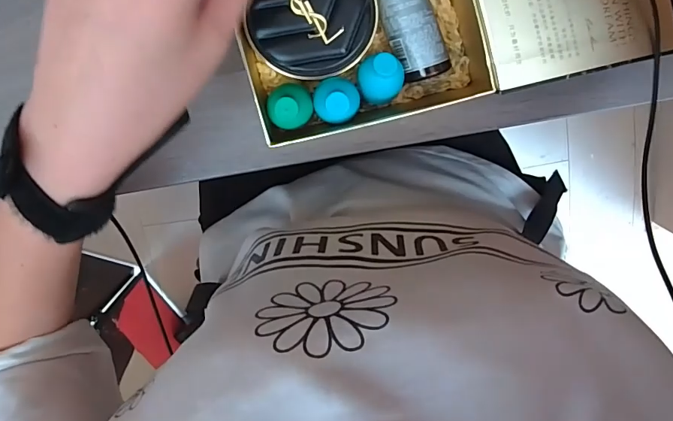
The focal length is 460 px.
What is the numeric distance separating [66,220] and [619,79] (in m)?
0.36

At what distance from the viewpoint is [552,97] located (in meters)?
0.29

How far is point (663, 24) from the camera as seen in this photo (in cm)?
20.8

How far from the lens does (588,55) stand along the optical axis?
22.4 centimetres

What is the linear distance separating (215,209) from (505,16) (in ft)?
1.06

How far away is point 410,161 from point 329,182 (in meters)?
0.07

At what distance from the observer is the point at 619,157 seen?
98.2cm

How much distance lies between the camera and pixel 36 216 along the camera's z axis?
0.538 feet

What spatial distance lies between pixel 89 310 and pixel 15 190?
0.84 metres

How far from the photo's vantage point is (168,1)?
4.83 inches

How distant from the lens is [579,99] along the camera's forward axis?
0.967 feet

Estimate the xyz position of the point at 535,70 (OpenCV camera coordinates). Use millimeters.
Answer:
(111, -74, 230)

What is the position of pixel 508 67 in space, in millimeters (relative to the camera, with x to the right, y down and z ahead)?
(95, -75, 231)

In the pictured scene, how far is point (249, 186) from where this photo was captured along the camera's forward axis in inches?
16.43

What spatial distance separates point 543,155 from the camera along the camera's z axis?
0.99 meters

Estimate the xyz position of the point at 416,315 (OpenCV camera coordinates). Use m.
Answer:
(0.034, 0.044, 0.189)
